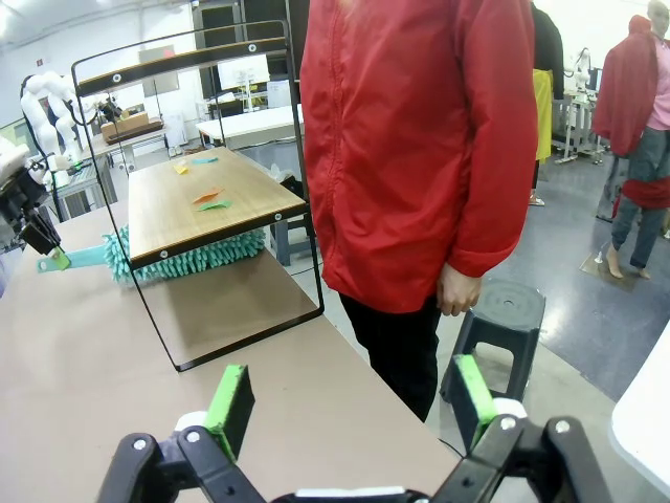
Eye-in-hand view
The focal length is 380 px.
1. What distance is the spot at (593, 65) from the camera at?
Approximately 3.71 m
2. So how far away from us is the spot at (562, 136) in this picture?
Approximately 4.08 m
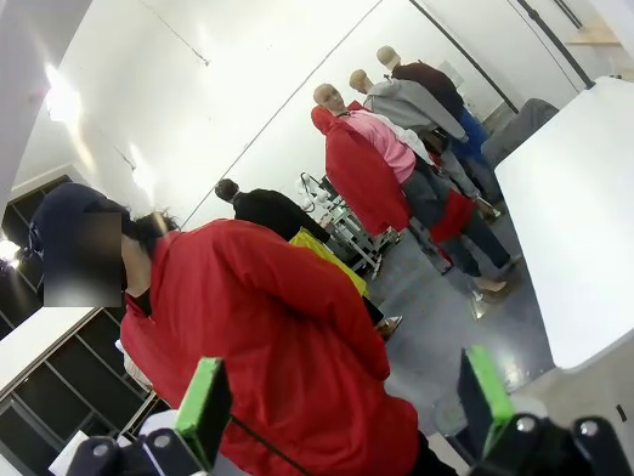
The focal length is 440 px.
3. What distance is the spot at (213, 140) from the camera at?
Approximately 5.24 m
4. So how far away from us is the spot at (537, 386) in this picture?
Approximately 1.63 m
